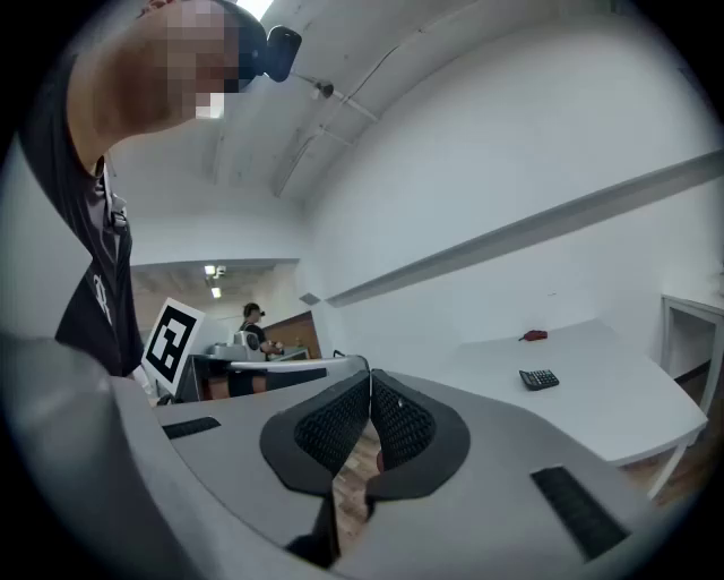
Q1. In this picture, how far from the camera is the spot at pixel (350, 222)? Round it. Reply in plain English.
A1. From the viewpoint of this photo, the spot at pixel (350, 222) is 144 centimetres away.

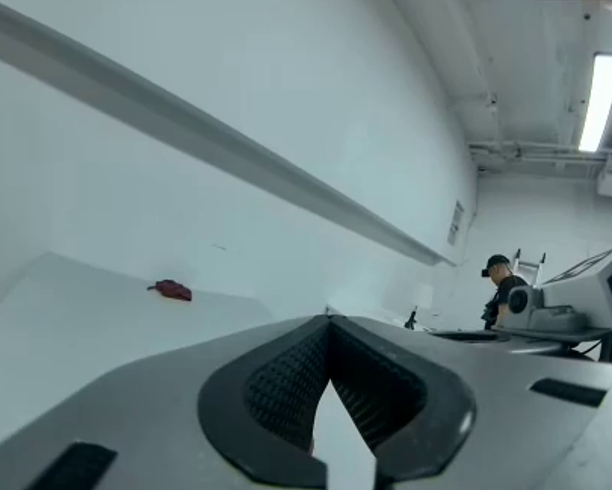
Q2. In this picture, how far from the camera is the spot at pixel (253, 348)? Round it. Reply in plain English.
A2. From the viewpoint of this photo, the spot at pixel (253, 348) is 8 centimetres away.

